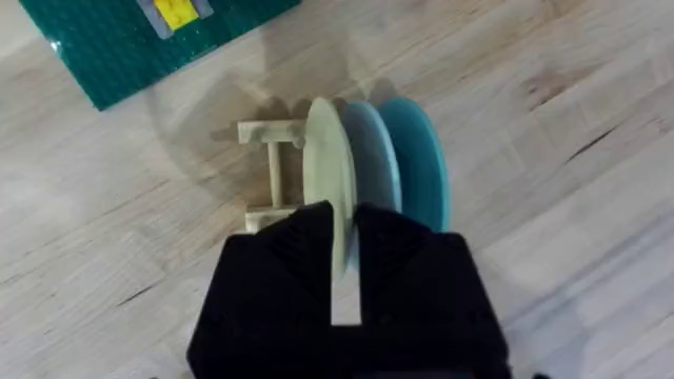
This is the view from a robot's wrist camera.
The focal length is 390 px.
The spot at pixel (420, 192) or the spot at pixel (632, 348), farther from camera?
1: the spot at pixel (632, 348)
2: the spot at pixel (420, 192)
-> 1: the spot at pixel (632, 348)
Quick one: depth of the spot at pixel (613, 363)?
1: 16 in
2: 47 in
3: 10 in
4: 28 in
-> 1: 16 in
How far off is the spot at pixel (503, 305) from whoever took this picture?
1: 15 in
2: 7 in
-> 1: 15 in
